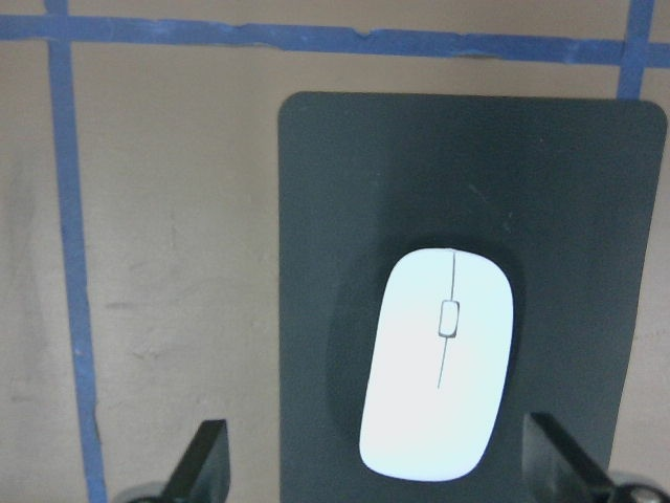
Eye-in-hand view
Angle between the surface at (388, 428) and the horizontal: 8 deg
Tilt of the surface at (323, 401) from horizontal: 0 deg
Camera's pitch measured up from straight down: 13 deg
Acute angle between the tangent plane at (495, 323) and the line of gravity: 77 deg
